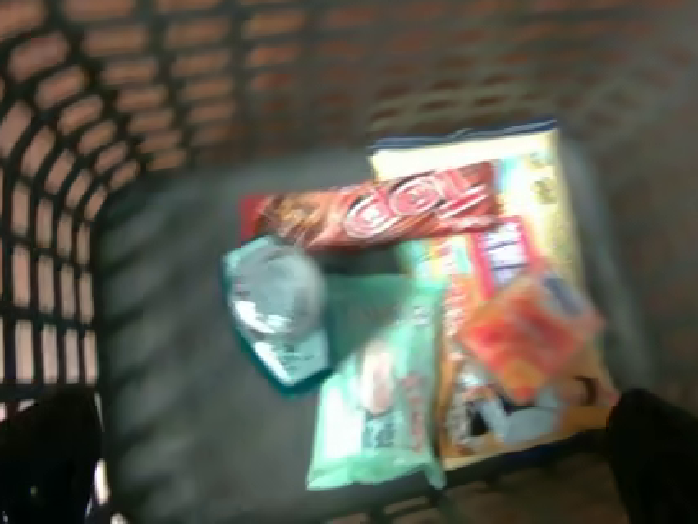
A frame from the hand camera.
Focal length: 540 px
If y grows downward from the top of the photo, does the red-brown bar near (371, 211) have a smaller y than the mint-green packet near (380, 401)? yes
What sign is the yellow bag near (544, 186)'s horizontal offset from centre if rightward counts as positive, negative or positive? positive
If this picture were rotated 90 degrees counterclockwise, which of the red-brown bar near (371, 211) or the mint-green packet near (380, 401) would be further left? the red-brown bar
